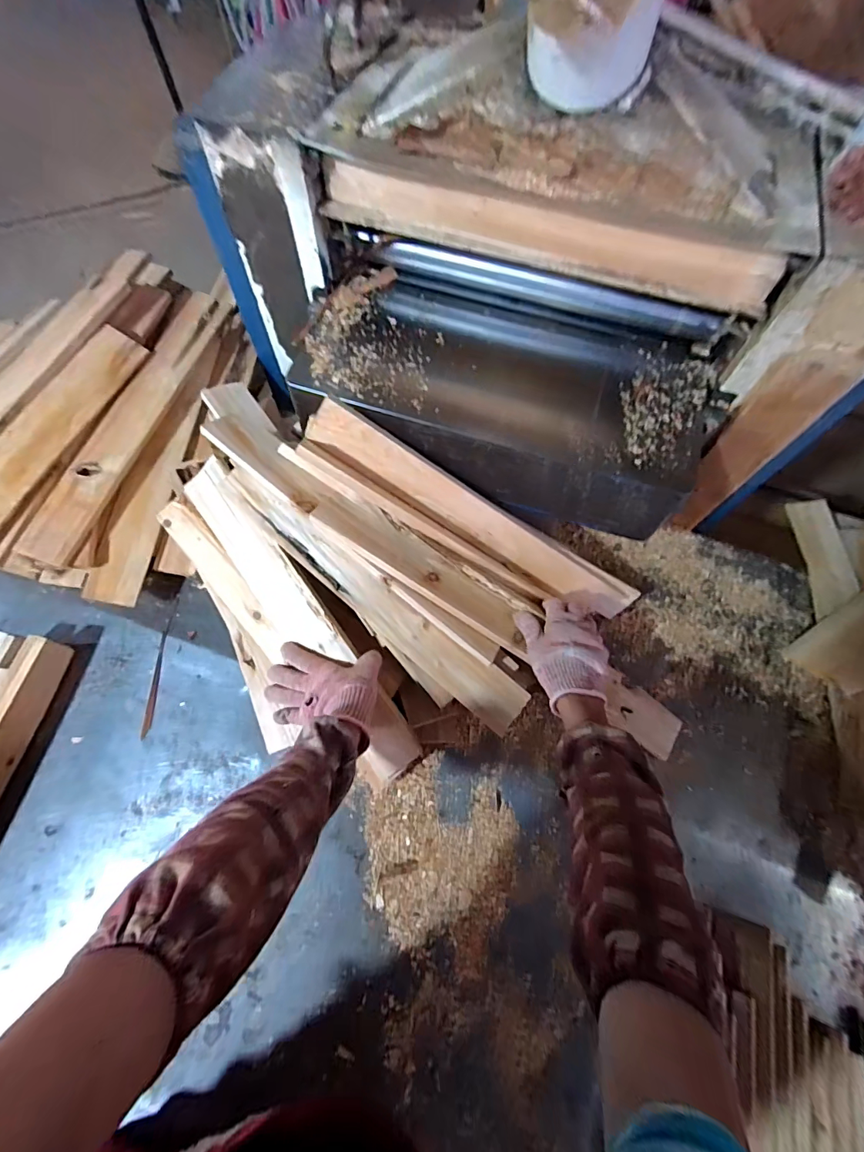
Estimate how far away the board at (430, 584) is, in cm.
59.1
